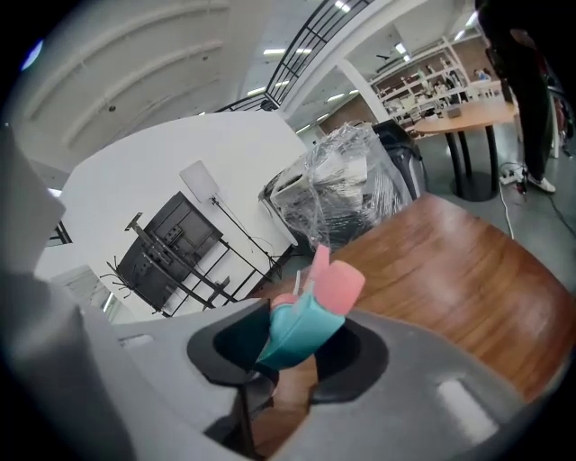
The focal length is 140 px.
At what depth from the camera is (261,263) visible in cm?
170.8

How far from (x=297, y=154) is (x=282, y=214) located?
1822mm

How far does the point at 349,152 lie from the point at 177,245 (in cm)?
156.6

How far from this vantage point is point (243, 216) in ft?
5.24

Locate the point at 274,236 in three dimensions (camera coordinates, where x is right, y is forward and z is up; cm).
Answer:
(-20.5, 181.6, -6.7)

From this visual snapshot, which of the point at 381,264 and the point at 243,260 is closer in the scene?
the point at 381,264

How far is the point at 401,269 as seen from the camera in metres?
0.27

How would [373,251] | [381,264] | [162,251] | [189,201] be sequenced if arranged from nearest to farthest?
[381,264] < [373,251] < [162,251] < [189,201]

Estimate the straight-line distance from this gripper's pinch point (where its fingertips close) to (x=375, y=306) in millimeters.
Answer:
282

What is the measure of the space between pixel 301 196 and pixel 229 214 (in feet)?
4.03

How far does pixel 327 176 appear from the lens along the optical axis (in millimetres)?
472

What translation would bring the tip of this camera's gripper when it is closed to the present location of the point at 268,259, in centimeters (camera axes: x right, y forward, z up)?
(-26.6, 165.7, -32.2)

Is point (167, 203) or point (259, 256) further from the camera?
point (259, 256)

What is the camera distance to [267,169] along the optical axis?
1800mm

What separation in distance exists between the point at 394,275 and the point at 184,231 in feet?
5.22

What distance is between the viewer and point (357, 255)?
0.41 meters

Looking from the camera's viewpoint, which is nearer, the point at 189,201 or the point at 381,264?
the point at 381,264

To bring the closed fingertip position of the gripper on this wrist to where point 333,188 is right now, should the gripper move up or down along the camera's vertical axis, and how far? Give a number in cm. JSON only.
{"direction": "up", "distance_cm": 22.3}

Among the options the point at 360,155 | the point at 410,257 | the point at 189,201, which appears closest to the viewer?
the point at 410,257

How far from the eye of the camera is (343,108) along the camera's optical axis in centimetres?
379.7

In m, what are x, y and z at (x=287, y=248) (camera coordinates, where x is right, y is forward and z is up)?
(-0.026, 1.929, -0.238)

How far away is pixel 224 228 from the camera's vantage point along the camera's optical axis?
1469 mm

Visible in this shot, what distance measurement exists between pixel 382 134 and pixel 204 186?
5.725ft

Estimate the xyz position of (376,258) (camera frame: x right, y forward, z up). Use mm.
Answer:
(250, 349, -79)

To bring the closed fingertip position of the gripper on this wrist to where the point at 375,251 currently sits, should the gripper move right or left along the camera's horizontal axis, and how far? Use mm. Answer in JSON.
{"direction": "right", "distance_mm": 267}

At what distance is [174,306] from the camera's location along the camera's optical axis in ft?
3.86

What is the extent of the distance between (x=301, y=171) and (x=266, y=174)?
1428 millimetres
